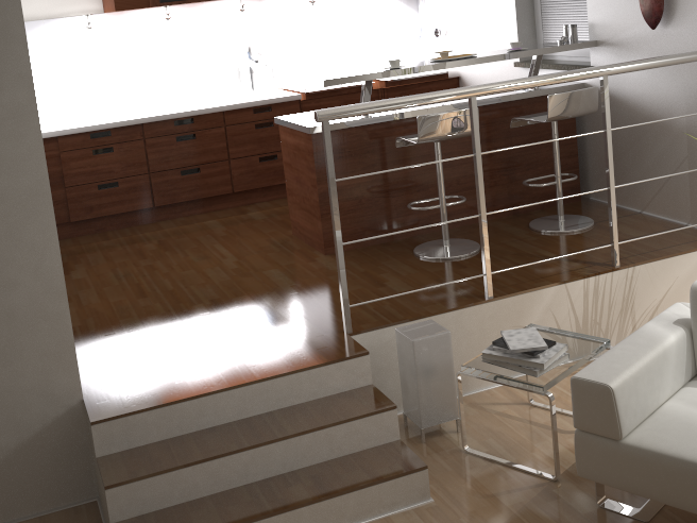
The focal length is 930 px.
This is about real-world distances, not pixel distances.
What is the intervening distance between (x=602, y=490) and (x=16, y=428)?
2342 millimetres

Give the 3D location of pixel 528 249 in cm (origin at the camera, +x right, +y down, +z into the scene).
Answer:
(102, -8, 536)

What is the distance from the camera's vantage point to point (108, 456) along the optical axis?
3.81 meters

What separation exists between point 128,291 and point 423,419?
6.57ft

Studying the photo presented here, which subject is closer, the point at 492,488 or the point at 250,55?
the point at 492,488

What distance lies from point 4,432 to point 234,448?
966 mm

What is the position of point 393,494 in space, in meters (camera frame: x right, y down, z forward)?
(0.17, 0.89, 3.77)

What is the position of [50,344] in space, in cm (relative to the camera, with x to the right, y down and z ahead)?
(-123, 34, 388)

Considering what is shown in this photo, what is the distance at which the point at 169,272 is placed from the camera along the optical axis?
565 cm

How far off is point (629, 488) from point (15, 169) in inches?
102

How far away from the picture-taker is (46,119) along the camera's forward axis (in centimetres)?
706

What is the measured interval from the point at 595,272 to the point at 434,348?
3.77 ft

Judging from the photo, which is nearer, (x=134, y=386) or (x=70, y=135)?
(x=134, y=386)

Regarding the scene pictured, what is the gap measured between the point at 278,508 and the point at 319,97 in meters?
4.26

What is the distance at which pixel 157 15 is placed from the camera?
7.18 meters

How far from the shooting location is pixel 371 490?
12.2 ft

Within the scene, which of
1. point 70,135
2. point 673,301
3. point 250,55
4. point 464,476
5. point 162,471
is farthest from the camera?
point 250,55

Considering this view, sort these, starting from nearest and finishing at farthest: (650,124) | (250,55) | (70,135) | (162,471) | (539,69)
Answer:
(162,471) → (650,124) → (539,69) → (70,135) → (250,55)

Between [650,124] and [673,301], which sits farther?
[650,124]

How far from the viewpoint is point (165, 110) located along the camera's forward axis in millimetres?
7029

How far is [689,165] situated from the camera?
17.6 feet

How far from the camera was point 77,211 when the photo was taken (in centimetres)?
670

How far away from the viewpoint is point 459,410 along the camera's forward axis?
4136 millimetres
